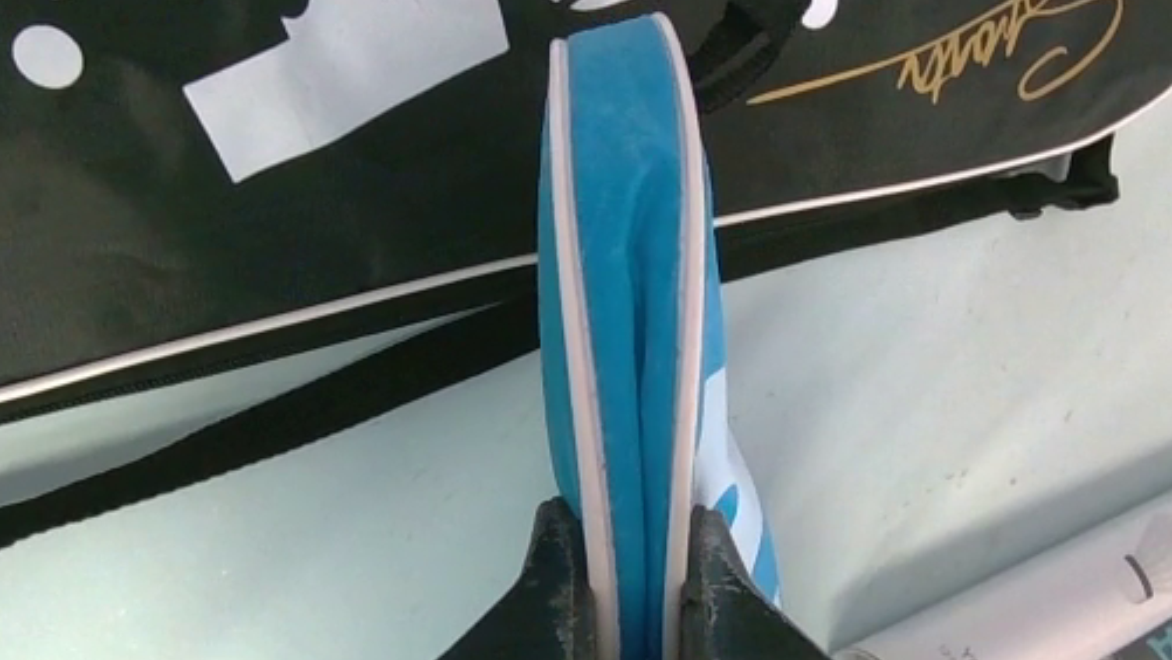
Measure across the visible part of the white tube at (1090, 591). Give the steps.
Physical span: about 6.1 cm
Edges: (1068, 543), (1117, 647)
Span in pixels = sqrt((1117 - 1068)^2 + (647 - 543)^2) = 115 px
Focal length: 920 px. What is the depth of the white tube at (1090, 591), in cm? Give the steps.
Distance from the camera = focal length * physical span / span in pixels = 920 * 6.1 / 115 = 48.8 cm
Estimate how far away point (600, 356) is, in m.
0.116
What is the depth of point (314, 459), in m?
0.283
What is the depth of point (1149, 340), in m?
0.532
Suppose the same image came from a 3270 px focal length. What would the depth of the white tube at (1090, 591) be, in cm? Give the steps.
Distance from the camera = focal length * physical span / span in pixels = 3270 * 6.1 / 115 = 173.5 cm
